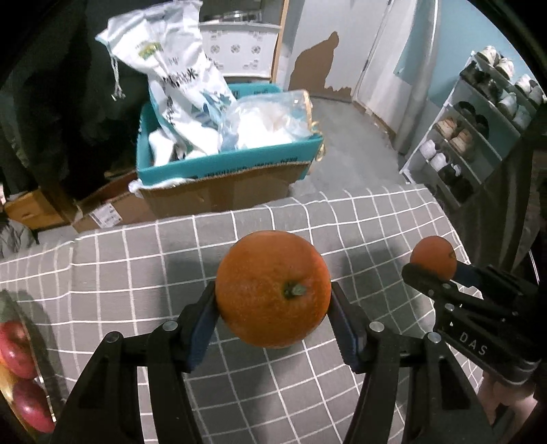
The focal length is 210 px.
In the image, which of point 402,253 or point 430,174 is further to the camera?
point 430,174

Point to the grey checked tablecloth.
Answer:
(137, 266)

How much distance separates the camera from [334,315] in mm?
95

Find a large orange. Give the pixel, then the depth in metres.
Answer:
(274, 289), 0.084 metres

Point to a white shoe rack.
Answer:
(472, 137)

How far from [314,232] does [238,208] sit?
260mm

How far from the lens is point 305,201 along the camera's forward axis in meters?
0.248

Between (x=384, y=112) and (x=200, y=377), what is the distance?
5.892 feet

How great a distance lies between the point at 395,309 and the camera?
0.734 ft

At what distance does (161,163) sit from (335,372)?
0.417 metres

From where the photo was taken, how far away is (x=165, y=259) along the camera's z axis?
19.5cm

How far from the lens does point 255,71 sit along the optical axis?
0.460m

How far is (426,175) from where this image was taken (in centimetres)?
93.2

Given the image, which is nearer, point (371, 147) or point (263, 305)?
point (263, 305)

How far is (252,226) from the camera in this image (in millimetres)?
220

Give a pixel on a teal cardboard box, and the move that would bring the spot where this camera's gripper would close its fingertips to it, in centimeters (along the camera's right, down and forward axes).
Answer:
(226, 164), offset (-7.7, -14.7, 20.8)

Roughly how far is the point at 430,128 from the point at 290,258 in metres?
1.141

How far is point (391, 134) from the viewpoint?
4.151ft

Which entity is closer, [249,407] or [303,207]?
[249,407]

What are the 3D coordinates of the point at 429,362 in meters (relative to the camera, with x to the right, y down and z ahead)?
(0.056, 0.047, 0.047)

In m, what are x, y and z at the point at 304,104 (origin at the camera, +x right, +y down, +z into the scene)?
(0.057, -0.219, 0.316)
